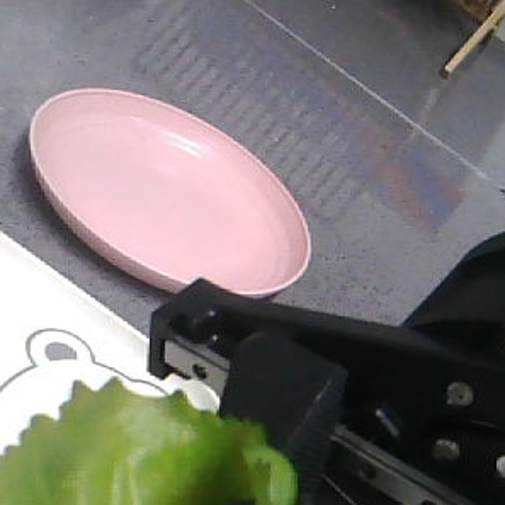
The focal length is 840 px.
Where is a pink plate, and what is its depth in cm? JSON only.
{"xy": [152, 184], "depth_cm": 57.4}
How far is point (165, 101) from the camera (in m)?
0.685
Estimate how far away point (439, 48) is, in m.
1.178
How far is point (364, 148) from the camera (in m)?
0.814
